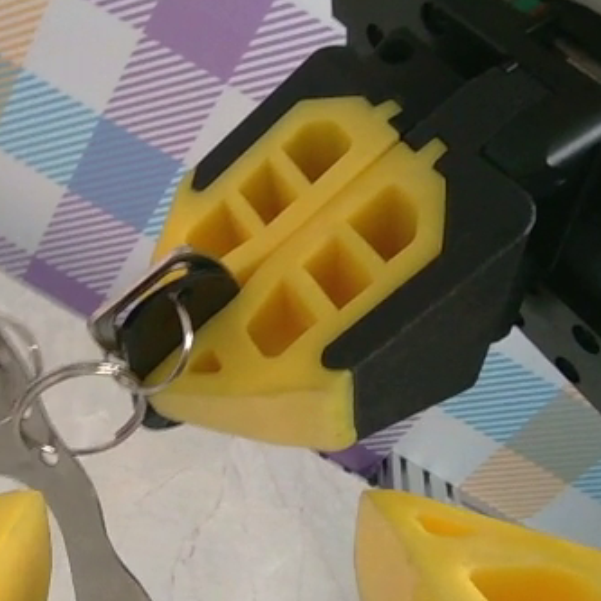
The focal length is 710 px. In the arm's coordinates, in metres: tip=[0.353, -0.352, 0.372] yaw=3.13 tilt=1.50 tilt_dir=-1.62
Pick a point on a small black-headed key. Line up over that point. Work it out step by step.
Small black-headed key: at (163, 336)
Where the gripper would land: below the image
Gap right in the image: about -0.008 m
Gap up in the image: about 0.034 m
Image right, in the arm's axes = (cos(yaw), sin(yaw)) = (cos(3.13), sin(3.13)) = (-1.000, 0.012)
Image up, in the arm's axes = (-sin(yaw), cos(yaw)) = (-0.012, -1.000)
Move = gap right * image right + gap up * image up = -0.008 * (-1.000, 0.012) + 0.034 * (-0.012, -1.000) = (0.008, -0.034) m
New position = tip + move = (0.353, -0.352) + (0.008, -0.034) = (0.361, -0.386) m
Length of the move = sqrt(0.008^2 + (-0.034)^2) = 0.035 m
Lined up already (within 0.02 m)? 0.035 >= 0.02, so no
